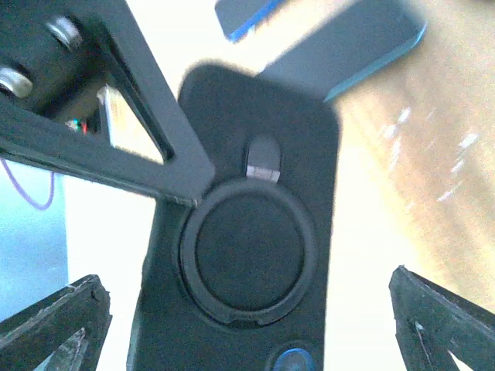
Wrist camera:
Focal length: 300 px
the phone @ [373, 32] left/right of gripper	Right.
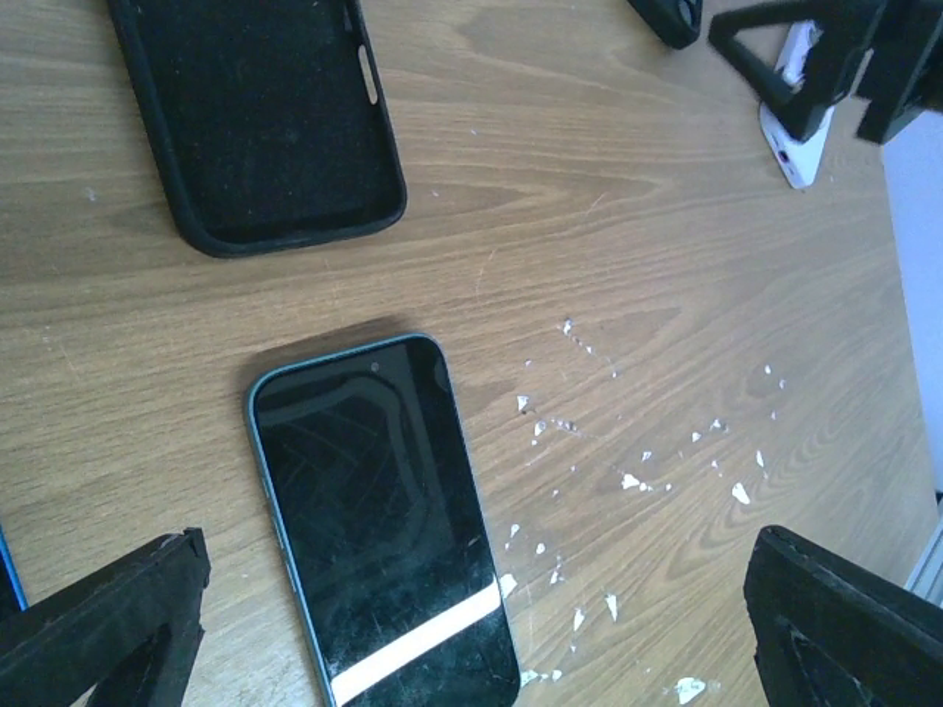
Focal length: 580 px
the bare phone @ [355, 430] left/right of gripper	Left.
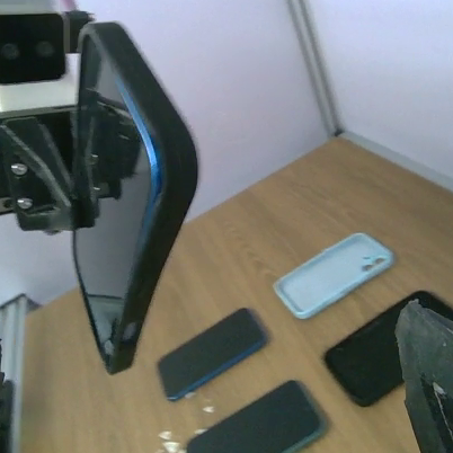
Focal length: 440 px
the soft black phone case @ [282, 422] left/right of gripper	Right.
